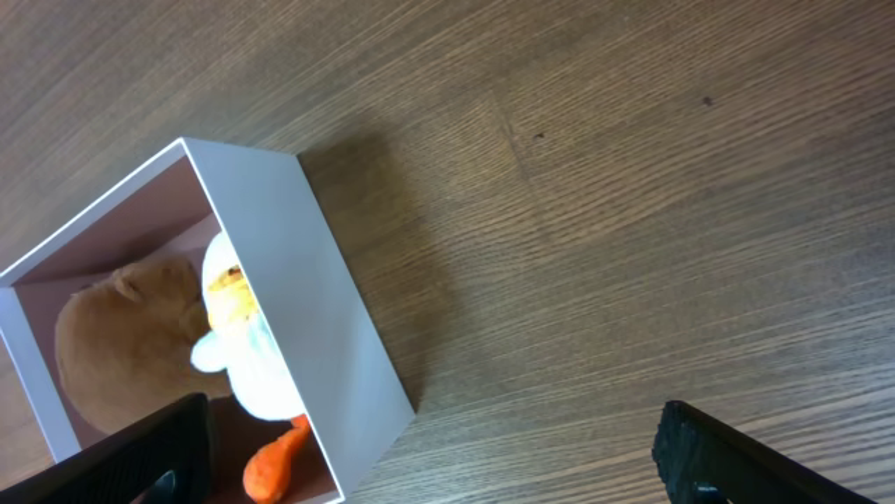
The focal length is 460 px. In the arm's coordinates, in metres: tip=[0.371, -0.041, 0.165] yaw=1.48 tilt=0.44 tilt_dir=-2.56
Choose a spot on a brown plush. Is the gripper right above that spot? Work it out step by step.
Brown plush: at (132, 322)
Spot straight below the gripper: (532, 283)
Error right in the picture ≈ -0.232 m
Error up in the picture ≈ -0.025 m
Picture right, in the arm's axes = (cos(yaw), sin(yaw)) = (cos(1.48), sin(1.48)) = (0.091, 0.996)
Picture up, in the arm's axes = (-sin(yaw), cos(yaw)) = (-0.996, 0.091)
Move = error right × picture right + error up × picture up = -0.232 × (0.091, 0.996) + (-0.025) × (-0.996, 0.091) = (0.004, -0.233) m
Target = tip + move = (0.371, -0.041) + (0.004, -0.233) = (0.375, -0.274) m
Distance to move = √(0.004² + (-0.233)²) = 0.233 m
Lined up (within 0.02 m)? 0.233 ≥ 0.02, so no
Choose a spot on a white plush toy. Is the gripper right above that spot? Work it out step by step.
White plush toy: at (238, 347)
Spot straight below the gripper: (532, 283)
Error right in the picture ≈ -0.150 m
Error up in the picture ≈ -0.032 m
Picture right, in the arm's axes = (cos(yaw), sin(yaw)) = (cos(1.48), sin(1.48)) = (0.091, 0.996)
Picture up, in the arm's axes = (-sin(yaw), cos(yaw)) = (-0.996, 0.091)
Move = error right × picture right + error up × picture up = -0.150 × (0.091, 0.996) + (-0.032) × (-0.996, 0.091) = (0.018, -0.152) m
Target = tip + move = (0.371, -0.041) + (0.018, -0.152) = (0.389, -0.193) m
Distance to move = √(0.018² + (-0.152)²) = 0.153 m
Lined up (within 0.02 m)? 0.153 ≥ 0.02, so no
